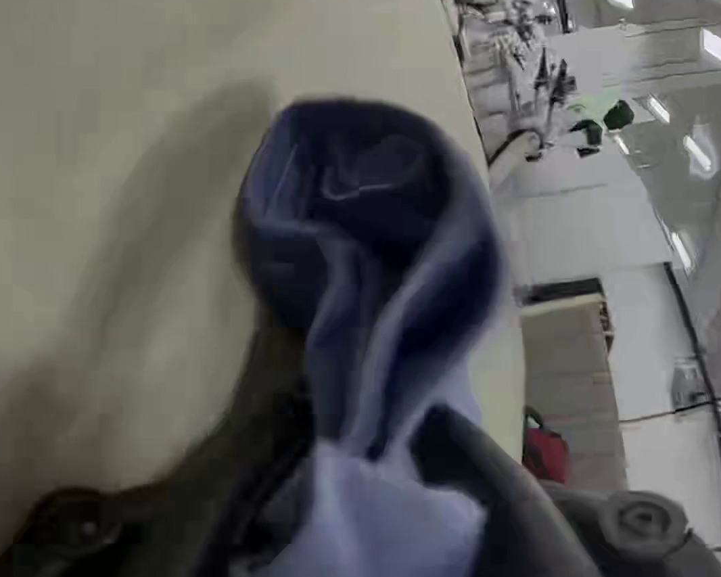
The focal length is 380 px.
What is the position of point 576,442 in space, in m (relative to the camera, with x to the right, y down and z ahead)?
(0.682, 0.533, 1.082)

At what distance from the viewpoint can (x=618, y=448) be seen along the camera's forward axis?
3.303ft

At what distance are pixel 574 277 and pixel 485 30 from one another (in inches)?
128.43

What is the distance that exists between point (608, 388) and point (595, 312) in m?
0.350

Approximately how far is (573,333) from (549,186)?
253.7 cm

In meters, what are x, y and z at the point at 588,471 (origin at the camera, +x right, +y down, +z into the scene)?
(0.690, 0.608, 1.001)

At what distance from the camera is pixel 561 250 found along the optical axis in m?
2.940

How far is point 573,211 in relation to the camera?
10.115 ft

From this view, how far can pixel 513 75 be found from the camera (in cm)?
329.1

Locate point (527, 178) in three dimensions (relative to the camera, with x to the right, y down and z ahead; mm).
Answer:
(1715, -1052, 3554)

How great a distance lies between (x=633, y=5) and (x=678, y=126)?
3291 millimetres

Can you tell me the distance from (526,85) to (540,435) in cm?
354.1

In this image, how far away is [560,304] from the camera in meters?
1.479

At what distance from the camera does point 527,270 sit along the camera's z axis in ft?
9.795

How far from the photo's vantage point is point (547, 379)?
1.281 metres

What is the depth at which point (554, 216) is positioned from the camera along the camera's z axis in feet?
10.345

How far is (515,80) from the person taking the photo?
3.288m
